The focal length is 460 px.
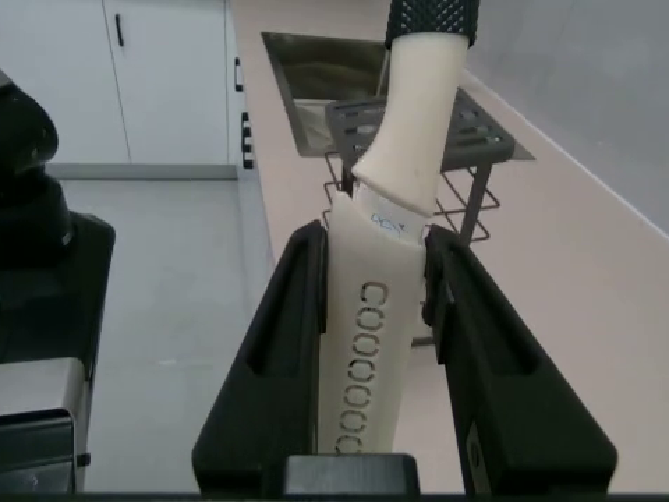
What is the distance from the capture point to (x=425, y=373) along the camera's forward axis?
0.413m

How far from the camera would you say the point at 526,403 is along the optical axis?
7.2 cm

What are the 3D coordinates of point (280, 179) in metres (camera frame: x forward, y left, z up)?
(0.647, 0.077, 0.101)

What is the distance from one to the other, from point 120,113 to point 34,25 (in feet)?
1.185

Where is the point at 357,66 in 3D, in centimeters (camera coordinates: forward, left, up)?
(117.9, -5.9, 47.9)

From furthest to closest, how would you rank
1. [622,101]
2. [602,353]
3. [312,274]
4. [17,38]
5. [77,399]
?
[17,38] → [622,101] → [602,353] → [77,399] → [312,274]

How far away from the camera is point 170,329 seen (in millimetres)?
1373

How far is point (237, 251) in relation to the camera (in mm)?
1649

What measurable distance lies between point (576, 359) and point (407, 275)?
402 mm

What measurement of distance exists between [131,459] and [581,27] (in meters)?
1.328

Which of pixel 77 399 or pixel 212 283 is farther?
pixel 212 283

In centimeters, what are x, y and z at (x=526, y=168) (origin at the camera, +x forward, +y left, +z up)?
(73.1, -31.1, 13.4)

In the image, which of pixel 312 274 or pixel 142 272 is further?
pixel 142 272

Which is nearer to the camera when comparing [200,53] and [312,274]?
[312,274]

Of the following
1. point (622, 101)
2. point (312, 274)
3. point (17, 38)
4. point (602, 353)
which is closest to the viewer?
point (312, 274)

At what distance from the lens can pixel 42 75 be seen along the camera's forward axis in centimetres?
158.7

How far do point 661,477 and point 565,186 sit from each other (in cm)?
45.1

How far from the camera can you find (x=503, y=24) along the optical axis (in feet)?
3.498

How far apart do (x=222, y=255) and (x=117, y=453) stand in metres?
0.727

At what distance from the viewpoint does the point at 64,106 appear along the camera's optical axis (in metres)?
1.667

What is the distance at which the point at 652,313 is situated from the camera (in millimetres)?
495

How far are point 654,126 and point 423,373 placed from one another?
23.99 inches

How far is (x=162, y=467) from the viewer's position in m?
1.062
